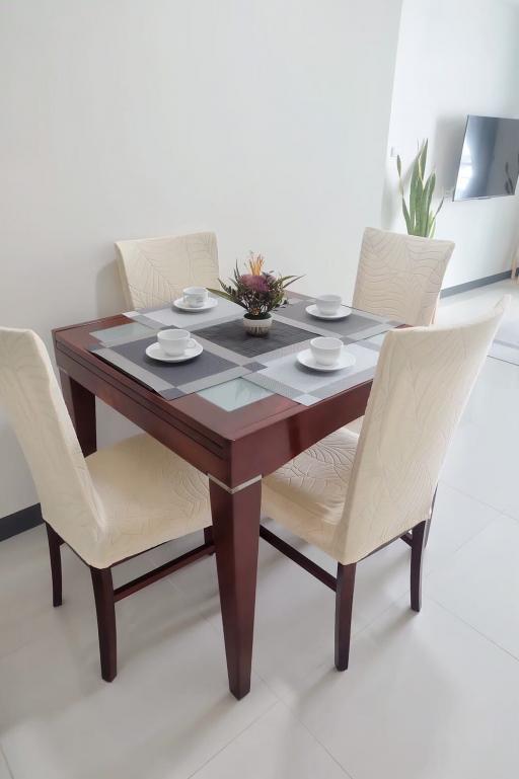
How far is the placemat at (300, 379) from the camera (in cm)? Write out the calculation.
Endpoints: (245, 378), (377, 360)
Actual size ~ 34.8 cm
Size in pixels = sqrt((377 - 245)**2 + (378 - 360)**2) = 133 px
Focal length ~ 520 px
Distance = focal length * actual size / size in pixels = 520 * 34.8 / 133 = 136.1 cm
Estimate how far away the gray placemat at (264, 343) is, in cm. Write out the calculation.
Endpoints: (194, 334), (316, 334)
Actual size ~ 38.5 cm
Size in pixels = 316 - 194 = 122 px
Distance = focal length * actual size / size in pixels = 520 * 38.5 / 122 = 164.1 cm
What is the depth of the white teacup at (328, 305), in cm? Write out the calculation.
Endpoints: (315, 304), (341, 304)
Actual size ~ 9.2 cm
Size in pixels = 341 - 315 = 26 px
Distance = focal length * actual size / size in pixels = 520 * 9.2 / 26 = 184.0 cm
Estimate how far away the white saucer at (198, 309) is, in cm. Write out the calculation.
Endpoints: (172, 305), (217, 305)
Actual size ~ 16.3 cm
Size in pixels = 217 - 172 = 45 px
Distance = focal length * actual size / size in pixels = 520 * 16.3 / 45 = 188.4 cm
